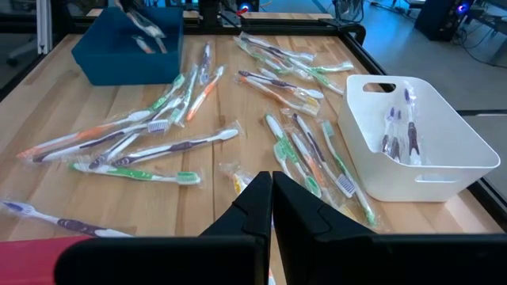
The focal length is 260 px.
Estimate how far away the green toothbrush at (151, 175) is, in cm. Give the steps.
True span ≈ 17.4 cm
Edges: (73, 169), (200, 179)
Span in pixels = √((200 − 73)² + (179 − 169)²) = 127 px
Distance = focal length × true span / span in pixels = 260 × 17.4 / 127 = 35.6 cm
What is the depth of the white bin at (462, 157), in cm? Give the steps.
True span ≈ 21.1 cm
Edges: (347, 84), (453, 195)
Span in pixels = √((453 − 347)² + (195 − 84)²) = 153 px
Distance = focal length × true span / span in pixels = 260 × 21.1 / 153 = 35.9 cm
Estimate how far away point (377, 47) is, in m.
2.663
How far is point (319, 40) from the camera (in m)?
0.703
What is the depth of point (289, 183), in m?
0.092
